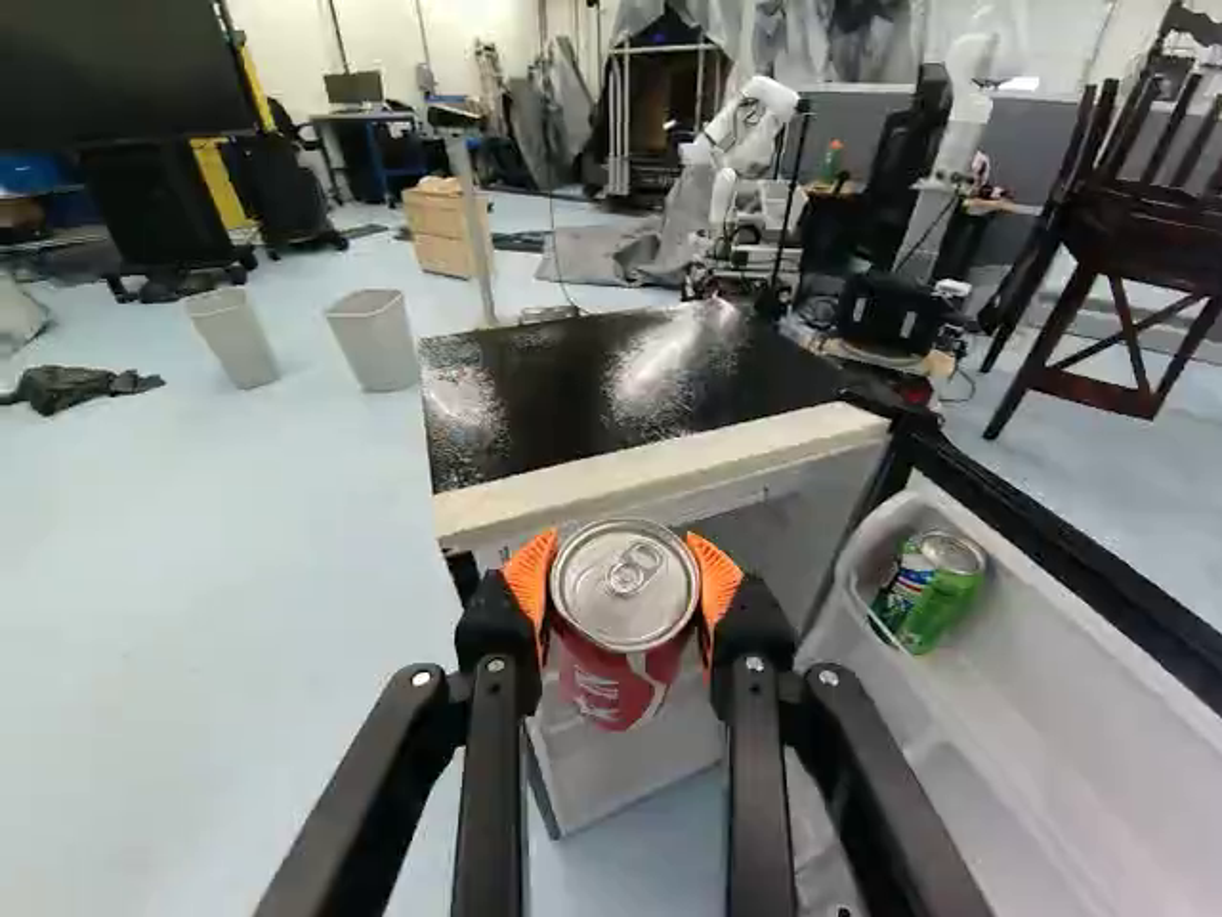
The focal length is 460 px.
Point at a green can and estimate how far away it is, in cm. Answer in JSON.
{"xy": [930, 593], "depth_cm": 38.9}
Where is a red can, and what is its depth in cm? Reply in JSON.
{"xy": [627, 623], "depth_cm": 16.0}
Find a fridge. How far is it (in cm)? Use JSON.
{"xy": [657, 474], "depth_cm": 38.8}
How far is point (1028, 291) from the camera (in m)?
2.032
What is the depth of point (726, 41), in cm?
385.4
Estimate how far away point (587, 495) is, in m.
0.369
